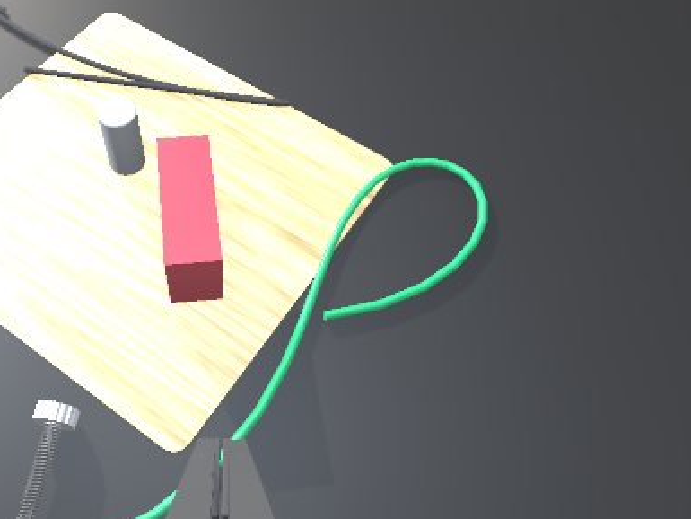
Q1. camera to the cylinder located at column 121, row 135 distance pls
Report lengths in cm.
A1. Maybe 46.5 cm.

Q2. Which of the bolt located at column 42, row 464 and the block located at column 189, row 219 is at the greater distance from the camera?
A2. The more distant is the block.

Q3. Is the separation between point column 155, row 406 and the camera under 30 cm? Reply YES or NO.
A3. NO

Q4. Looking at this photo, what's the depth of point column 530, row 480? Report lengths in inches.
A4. Close to 17.6 in.

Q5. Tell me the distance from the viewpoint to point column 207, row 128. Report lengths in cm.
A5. That's 54.7 cm.

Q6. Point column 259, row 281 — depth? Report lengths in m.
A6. Point column 259, row 281 sits about 0.482 m away.

